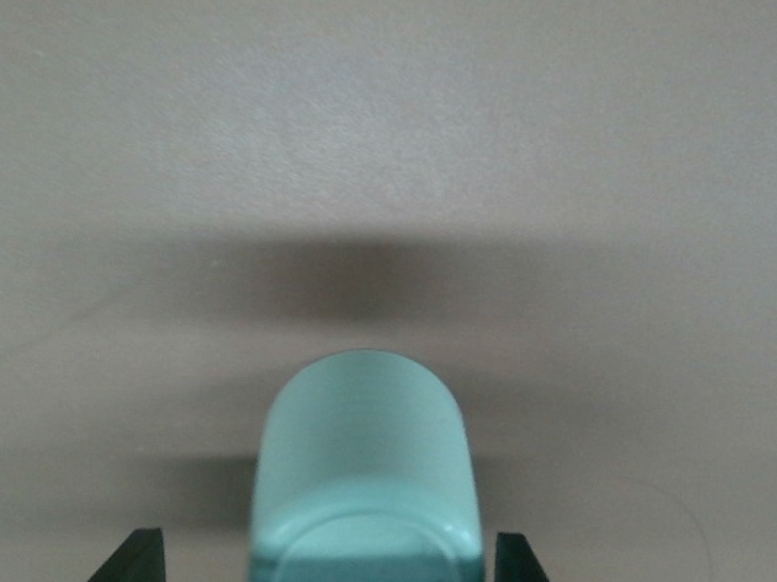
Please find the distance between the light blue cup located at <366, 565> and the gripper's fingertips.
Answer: ~0.043m
